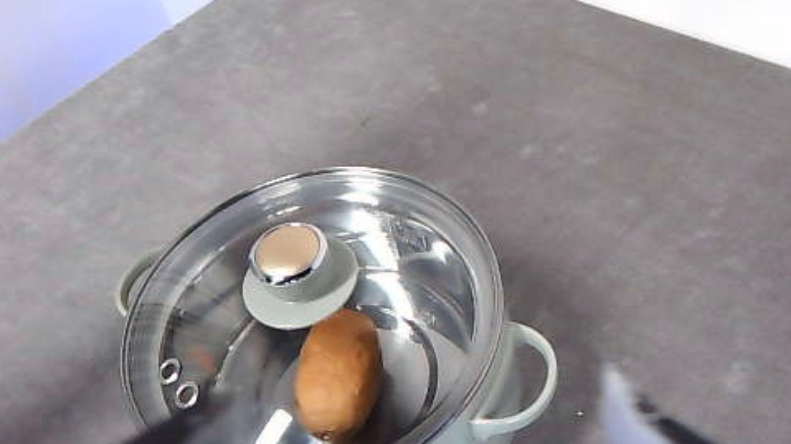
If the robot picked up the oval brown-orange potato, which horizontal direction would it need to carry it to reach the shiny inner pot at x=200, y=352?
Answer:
Left
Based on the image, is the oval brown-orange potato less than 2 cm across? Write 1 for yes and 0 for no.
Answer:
0
